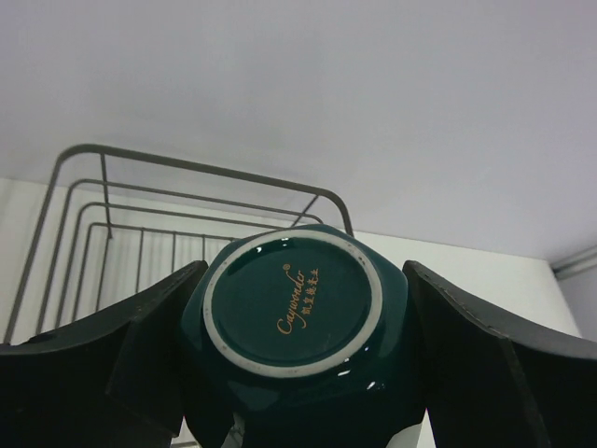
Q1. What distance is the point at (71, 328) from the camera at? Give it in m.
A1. Maybe 0.084 m.

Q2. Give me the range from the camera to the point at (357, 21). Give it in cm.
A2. Depth: 24.6 cm.

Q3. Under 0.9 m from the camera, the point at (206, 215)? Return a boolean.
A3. True

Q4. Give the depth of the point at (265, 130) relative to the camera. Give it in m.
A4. Its depth is about 0.328 m.

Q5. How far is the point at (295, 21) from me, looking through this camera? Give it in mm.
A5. I'd say 242 mm.

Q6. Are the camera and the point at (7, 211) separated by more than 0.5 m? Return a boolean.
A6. False

